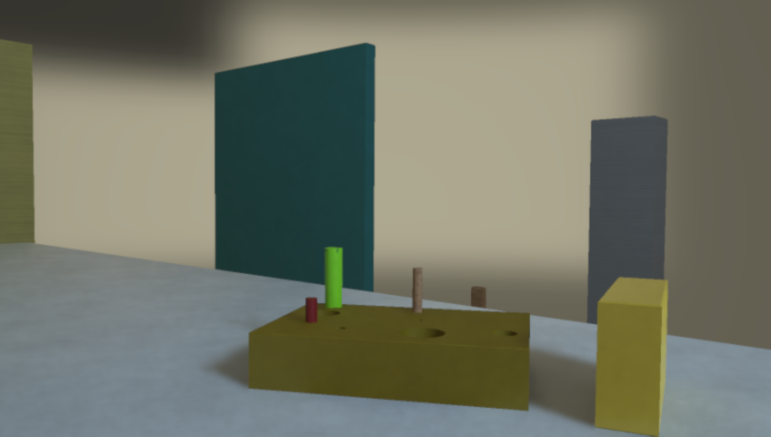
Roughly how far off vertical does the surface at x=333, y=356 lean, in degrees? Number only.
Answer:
0
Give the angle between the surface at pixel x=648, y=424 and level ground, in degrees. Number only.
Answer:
90
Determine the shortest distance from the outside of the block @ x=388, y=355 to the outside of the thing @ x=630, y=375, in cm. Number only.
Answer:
3
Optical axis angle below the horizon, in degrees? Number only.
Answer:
2
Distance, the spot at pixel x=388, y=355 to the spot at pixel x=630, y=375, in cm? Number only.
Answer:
12
